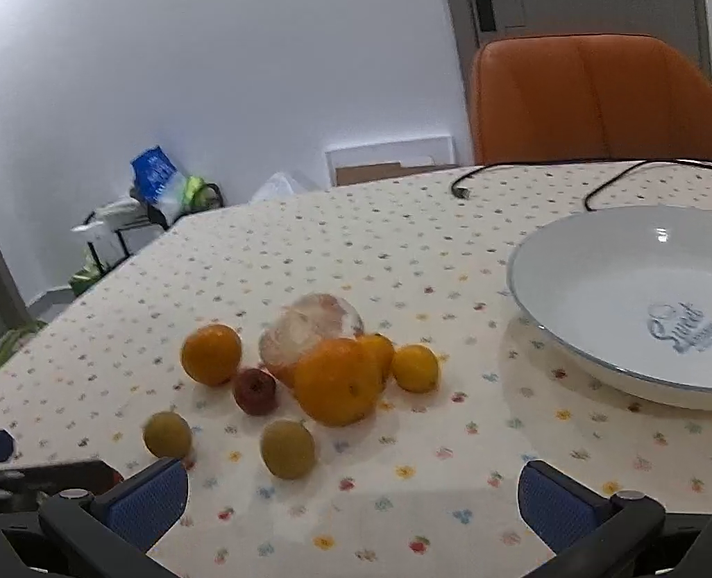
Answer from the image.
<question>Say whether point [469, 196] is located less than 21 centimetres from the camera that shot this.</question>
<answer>No</answer>
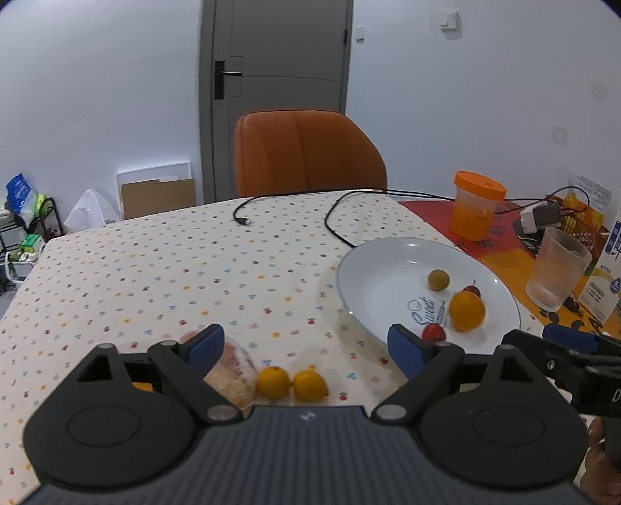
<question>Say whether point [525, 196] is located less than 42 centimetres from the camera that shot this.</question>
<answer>No</answer>
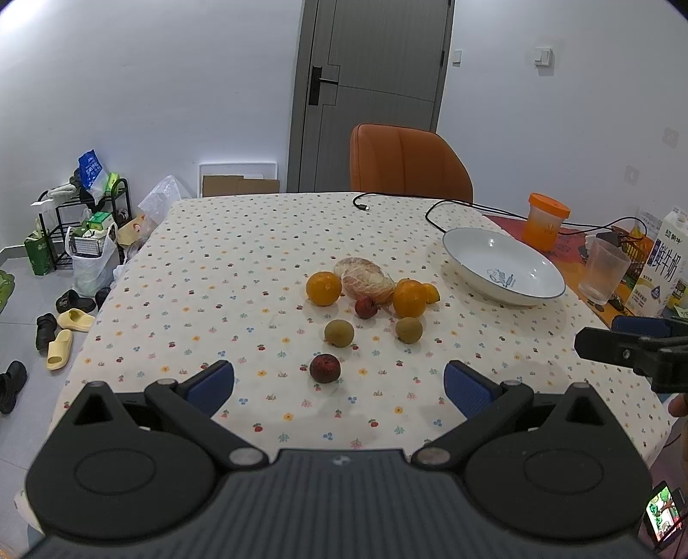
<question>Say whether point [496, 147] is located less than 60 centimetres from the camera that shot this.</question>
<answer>No</answer>
